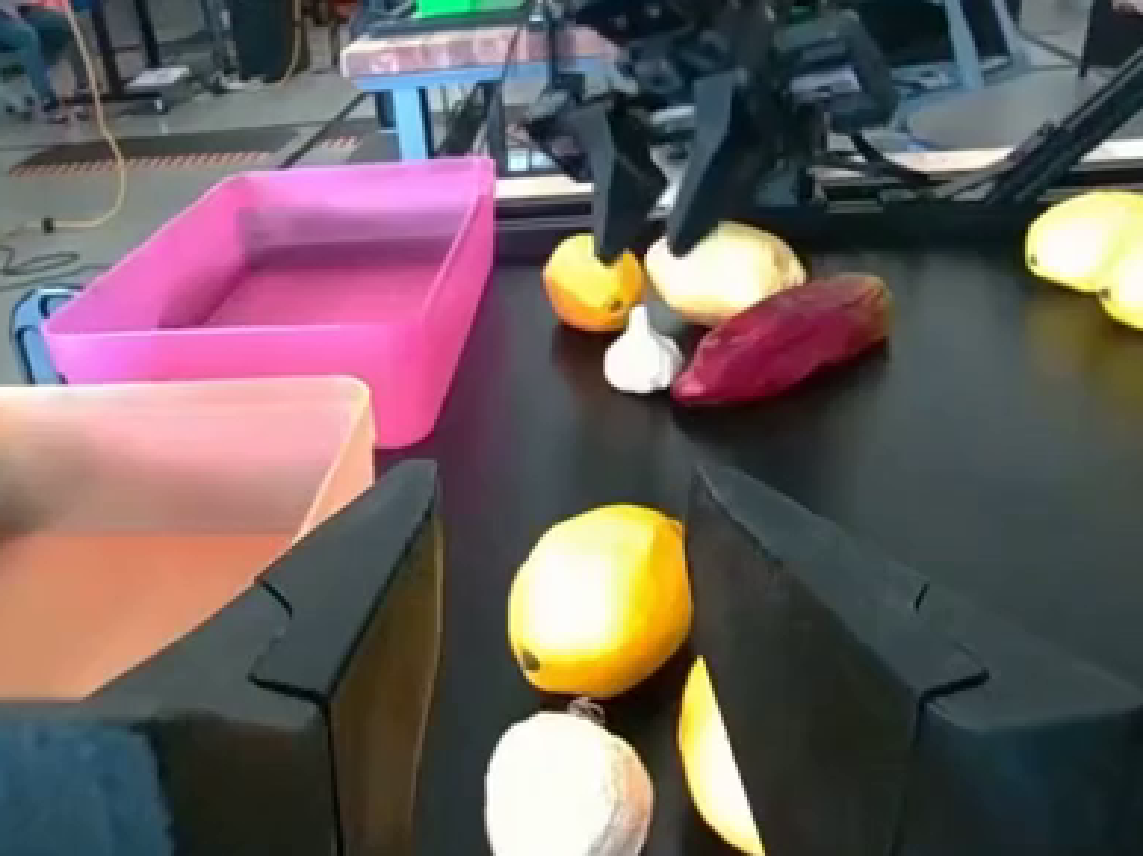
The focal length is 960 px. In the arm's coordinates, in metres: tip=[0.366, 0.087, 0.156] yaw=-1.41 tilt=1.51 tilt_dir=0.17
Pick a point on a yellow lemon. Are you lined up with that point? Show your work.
Yellow lemon: at (603, 577)
Where the gripper would land if it went straight down: below the picture
Gap right in the picture ≈ 0.008 m
Gap up in the picture ≈ 0.138 m
Picture right, in the arm's axes = (cos(yaw), sin(yaw)) = (cos(-1.41), sin(-1.41)) = (0.160, -0.987)
Picture up, in the arm's axes = (-sin(yaw), cos(yaw)) = (0.987, 0.160)
Move = gap right × picture right + gap up × picture up = 0.008 × (0.160, -0.987) + 0.138 × (0.987, 0.160) = (0.137, 0.014) m
Target = tip + move = (0.366, 0.087) + (0.137, 0.014) = (0.503, 0.101) m
Distance to move = √(0.137² + 0.014²) = 0.138 m
Lined up (within 0.02 m)? 0.138 ≥ 0.02, so no
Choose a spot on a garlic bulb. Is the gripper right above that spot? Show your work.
Garlic bulb: at (571, 783)
Where the gripper would land if it went straight down: below the picture
Gap right in the picture ≈ -0.008 m
Gap up in the picture ≈ 0.078 m
Picture right, in the arm's axes = (cos(yaw), sin(yaw)) = (cos(-1.41), sin(-1.41)) = (0.160, -0.987)
Picture up, in the arm's axes = (-sin(yaw), cos(yaw)) = (0.987, 0.160)
Move = gap right × picture right + gap up × picture up = -0.008 × (0.160, -0.987) + 0.078 × (0.987, 0.160) = (0.076, 0.020) m
Target = tip + move = (0.366, 0.087) + (0.076, 0.020) = (0.442, 0.107) m
Distance to move = √(0.076² + 0.020²) = 0.079 m
Lined up (within 0.02 m)? 0.079 ≥ 0.02, so no
